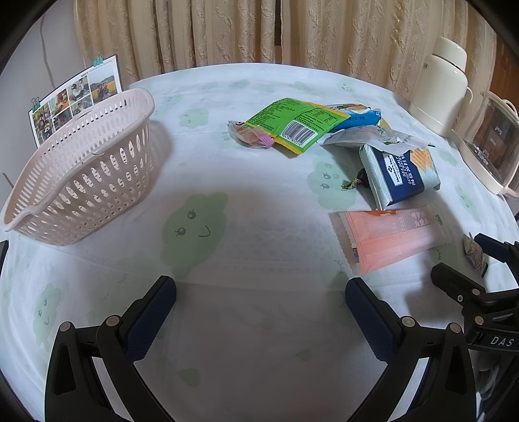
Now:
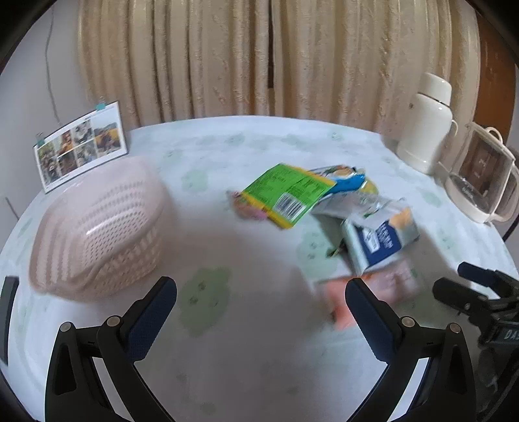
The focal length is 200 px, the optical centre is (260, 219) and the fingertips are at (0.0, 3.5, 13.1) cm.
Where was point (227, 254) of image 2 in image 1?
[226, 179]
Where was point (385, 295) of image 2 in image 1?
[411, 236]
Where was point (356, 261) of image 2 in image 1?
[377, 193]
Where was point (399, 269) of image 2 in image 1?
[424, 211]
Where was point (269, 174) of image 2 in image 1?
[275, 105]
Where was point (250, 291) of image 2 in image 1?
[251, 220]
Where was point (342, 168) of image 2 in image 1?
[356, 105]
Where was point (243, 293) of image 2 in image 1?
[242, 222]
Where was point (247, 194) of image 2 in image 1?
[251, 123]
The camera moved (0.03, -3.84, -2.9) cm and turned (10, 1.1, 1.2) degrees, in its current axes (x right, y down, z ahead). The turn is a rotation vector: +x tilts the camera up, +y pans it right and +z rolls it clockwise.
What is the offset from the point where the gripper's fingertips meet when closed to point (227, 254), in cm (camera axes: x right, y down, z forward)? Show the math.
Same point in image 1: (226, 179)
Lens distortion: small
Without the rotation = (226, 179) rotated by (-10, -1.1, -1.2) degrees = (222, 215)
Disparity in y = 215 − 254 = -39 px
Pixels from centre = 215 − 219 = -4 px
Depth = (focal length × move down − pixels from centre × move ahead) ÷ disparity = (200 × (-3.84) − (-4) × (-2.9)) ÷ (-39) = (-768 − 11.6) ÷ (-39) = -779.6 ÷ (-39) = 20.0 cm
Right of the camera = (x − centre x) × depth ÷ focal length = (227 − 260) × 20.0 ÷ 200 = -3.3 cm
Down from the camera = (y − centre y) × depth ÷ focal length = (254 − 219) × 20.0 ÷ 200 = 3.5 cm
From the fingertips = (right, down, depth) − fingertips = (-3.3, 3.5, 20.0) − (0.0, 3.5, 13.1) = (-3.3, 0.0, 6.9) cm
Would closing now pinch that exact spot? no
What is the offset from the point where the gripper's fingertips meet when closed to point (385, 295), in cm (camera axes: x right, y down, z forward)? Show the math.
Same point in image 1: (411, 236)
Lens distortion: too large to triangulate
Estimated depth ≈ 14.8 cm
Right of the camera ≈ 11.5 cm
Down from the camera ≈ 7.0 cm
From the fingertips = (right, down, depth) − fingertips = (11.5, 7.0, 14.8) − (0.0, 3.5, 13.1) = (11.5, 3.5, 1.7) cm
Would closing now pinch that exact spot? no
